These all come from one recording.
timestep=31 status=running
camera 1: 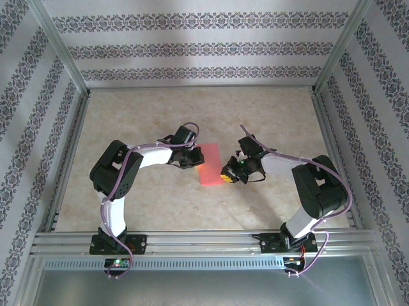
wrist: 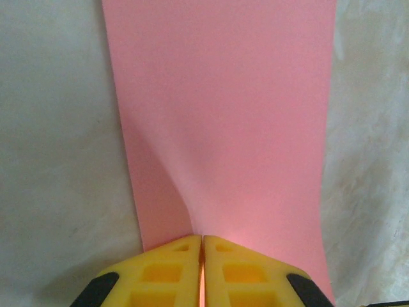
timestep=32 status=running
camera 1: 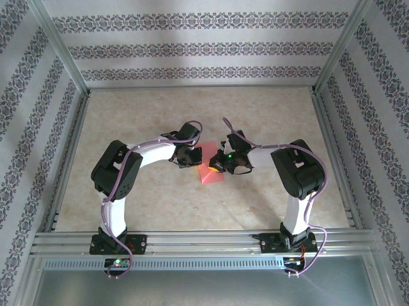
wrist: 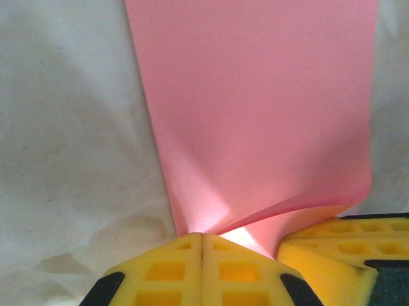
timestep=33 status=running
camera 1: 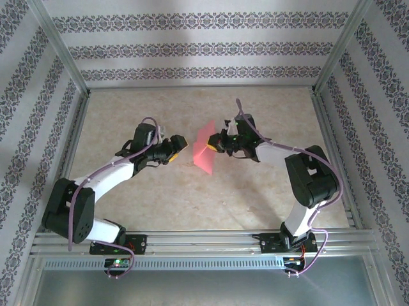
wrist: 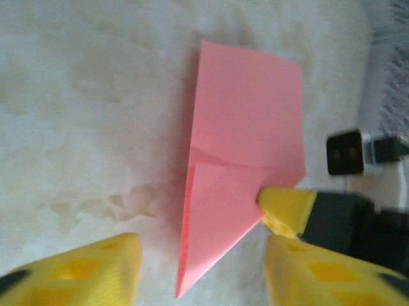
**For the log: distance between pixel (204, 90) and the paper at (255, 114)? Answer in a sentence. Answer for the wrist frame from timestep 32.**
As the crow flies, pixel (204, 90) to the paper at (255, 114) is 2.2 centimeters.

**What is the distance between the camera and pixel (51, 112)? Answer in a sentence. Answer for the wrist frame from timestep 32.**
The camera sees pixel (51, 112) at a depth of 6.6 centimeters.

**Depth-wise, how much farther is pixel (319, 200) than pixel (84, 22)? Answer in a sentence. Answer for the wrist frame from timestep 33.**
Pixel (319, 200) is more remote from the camera than pixel (84, 22) by 2.5 centimeters.

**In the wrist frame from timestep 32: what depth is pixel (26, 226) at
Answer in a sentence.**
In camera coordinates, pixel (26, 226) has a depth of 7.1 centimeters.

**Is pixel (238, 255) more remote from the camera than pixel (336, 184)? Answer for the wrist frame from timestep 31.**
nope

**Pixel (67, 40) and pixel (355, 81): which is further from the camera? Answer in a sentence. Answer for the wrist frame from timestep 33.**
Depth comparison of pixel (67, 40) and pixel (355, 81): the farther is pixel (355, 81).

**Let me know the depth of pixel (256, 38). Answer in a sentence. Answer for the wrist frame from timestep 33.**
The z-distance from the camera to pixel (256, 38) is 27.3 centimeters.

